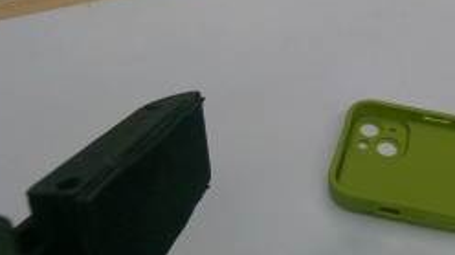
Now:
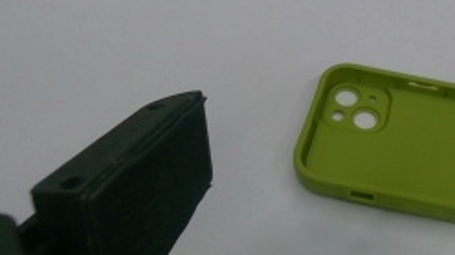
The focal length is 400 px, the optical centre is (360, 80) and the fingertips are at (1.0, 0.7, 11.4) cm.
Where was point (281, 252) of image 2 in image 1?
out of view
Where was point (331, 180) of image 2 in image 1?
[362, 196]
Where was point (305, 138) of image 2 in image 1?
[337, 162]
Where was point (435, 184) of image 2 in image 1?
[452, 202]
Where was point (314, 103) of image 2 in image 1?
[343, 134]
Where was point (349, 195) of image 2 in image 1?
[378, 210]
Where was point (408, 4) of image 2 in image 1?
[418, 51]
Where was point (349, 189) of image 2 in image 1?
[378, 204]
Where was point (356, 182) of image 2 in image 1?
[384, 198]
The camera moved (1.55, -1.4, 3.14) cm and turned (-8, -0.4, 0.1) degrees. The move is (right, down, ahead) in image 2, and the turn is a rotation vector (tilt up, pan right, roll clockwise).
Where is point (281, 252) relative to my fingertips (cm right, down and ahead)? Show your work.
In image 1: out of view, so can't triangulate
Depth ≈ 16.2 cm
Right of the camera = (x − centre x) × depth ÷ focal length = (281 − 360) × 16.2 ÷ 400 = -3.2 cm
Down from the camera = (y − centre y) × depth ÷ focal length = (252 − 80) × 16.2 ÷ 400 = 7.0 cm
From the fingertips = (right, down, depth) − fingertips = (-3.2, 7.0, 16.2) − (1.0, 0.7, 11.4) = (-4.2, 6.3, 4.8) cm
Is that point where the fingertips would close? no
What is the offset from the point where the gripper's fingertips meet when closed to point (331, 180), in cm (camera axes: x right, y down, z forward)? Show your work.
In image 1: (362, 196)
Lens distortion: small
Without the rotation = (362, 196) rotated by (8, 0.4, -0.1) degrees = (365, 137)
Disparity in y = 137 − 180 = -43 px
Pixels from centre = 137 − 80 = 57 px
Depth = (focal length × move down − pixels from centre × move ahead) ÷ disparity = (400 × (-1.4) − 57 × 3.14) ÷ (-43) = (-560 − 178.98) ÷ (-43) = -738.98 ÷ (-43) = 17.2 cm
Right of the camera = (x − centre x) × depth ÷ focal length = (331 − 360) × 17.2 ÷ 400 = -1.2 cm
Down from the camera = (y − centre y) × depth ÷ focal length = (180 − 80) × 17.2 ÷ 400 = 4.3 cm
From the fingertips = (right, down, depth) − fingertips = (-1.2, 4.3, 17.2) − (1.0, 0.7, 11.4) = (-2.2, 3.6, 5.8) cm
Is that point where the fingertips would close? no
